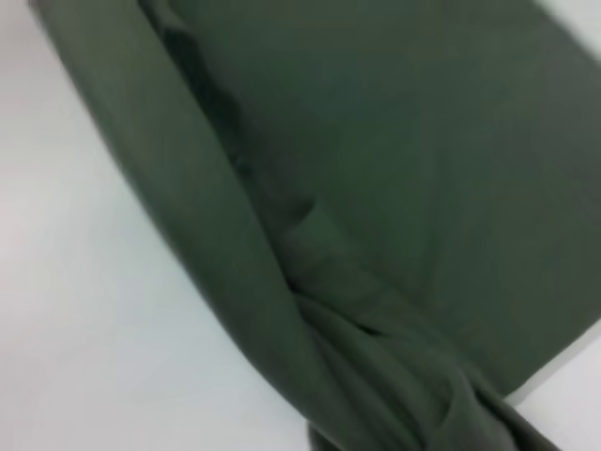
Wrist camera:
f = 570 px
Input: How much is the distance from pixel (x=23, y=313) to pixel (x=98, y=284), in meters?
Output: Roughly 0.042 meters in a straight line.
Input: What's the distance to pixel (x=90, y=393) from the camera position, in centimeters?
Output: The depth is 30.1 centimeters.
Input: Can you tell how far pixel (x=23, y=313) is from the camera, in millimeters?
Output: It's roughly 321 millimeters from the lens.
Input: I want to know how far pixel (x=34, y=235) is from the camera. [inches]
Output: Around 13.5 inches.
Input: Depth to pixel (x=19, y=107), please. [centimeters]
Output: 38.6 centimeters or so.
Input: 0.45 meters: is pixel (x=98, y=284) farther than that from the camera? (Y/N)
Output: N
